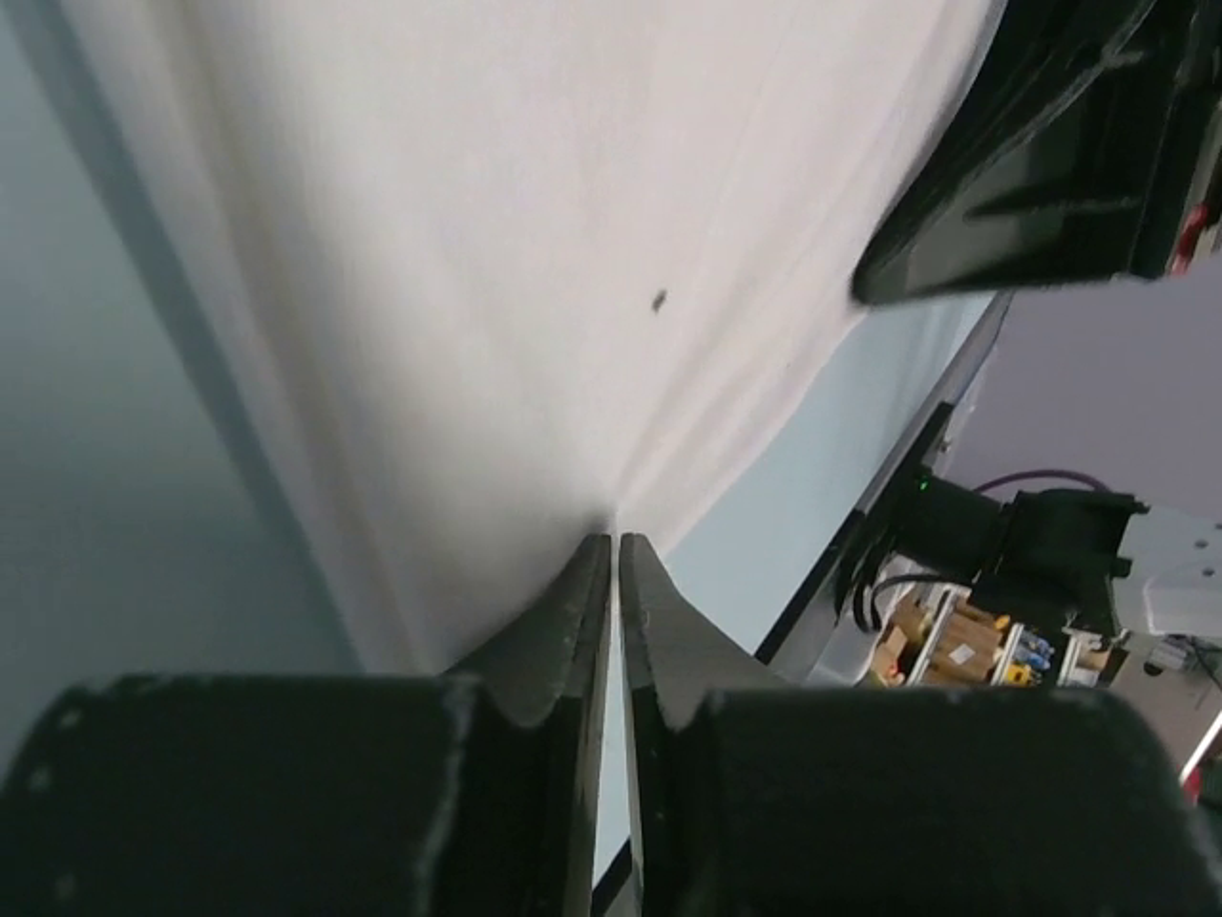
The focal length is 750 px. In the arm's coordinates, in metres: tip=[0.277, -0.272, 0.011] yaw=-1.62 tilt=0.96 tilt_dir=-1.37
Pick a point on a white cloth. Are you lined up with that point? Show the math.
White cloth: at (520, 256)
Spot straight below the gripper: (574, 536)
Gap right in the picture ≈ -0.010 m
Gap up in the picture ≈ 0.064 m
Picture right, in the arm's axes = (cos(yaw), sin(yaw)) = (cos(-1.62), sin(-1.62)) = (-0.049, -0.999)
Picture up, in the arm's axes = (-sin(yaw), cos(yaw)) = (0.999, -0.049)
Move = gap right × picture right + gap up × picture up = -0.010 × (-0.049, -0.999) + 0.064 × (0.999, -0.049) = (0.064, 0.007) m
Goal = tip + move = (0.277, -0.272) + (0.064, 0.007) = (0.341, -0.265) m
Length of the move = √(0.064² + 0.007²) = 0.064 m
Lined up (within 0.02 m)? 0.064 ≥ 0.02, so no
